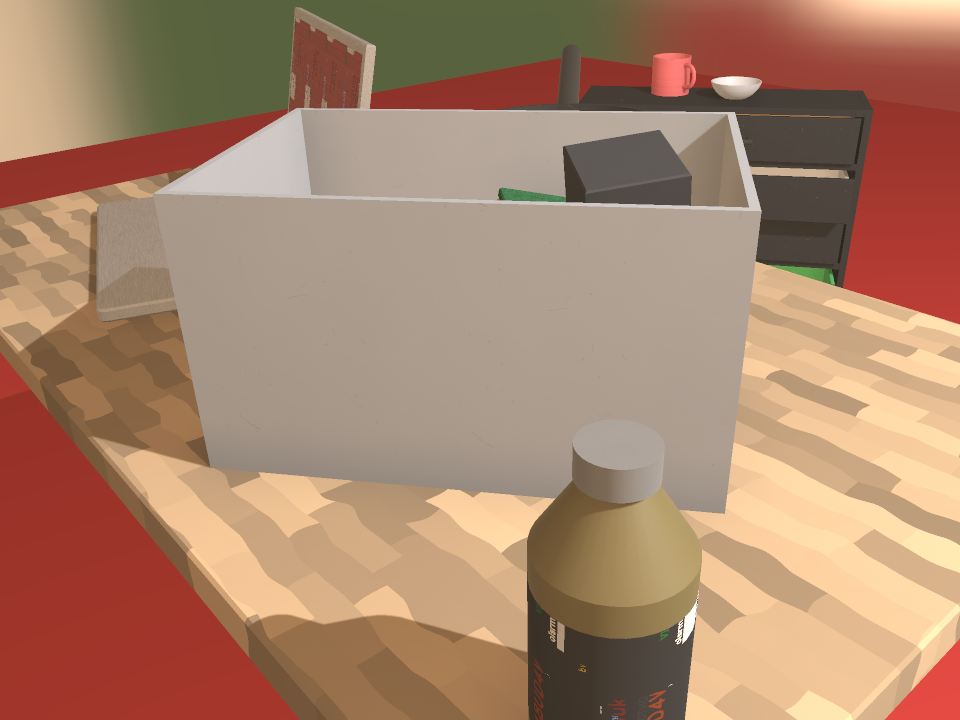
Question: Between the bottle located at (612, 586) and point (502, 410), which is nearer the lens?
Answer: the bottle located at (612, 586)

Question: How much distance lies between the bottle located at (612, 586) and point (588, 677), point to point?
Answer: 4.0 centimeters

Question: I need to know which is nearer the camera, point (742, 413) or point (586, 616).
Answer: point (586, 616)

Question: Please determine whether point (481, 356) is closer to the camera than point (588, 677).
Answer: nope

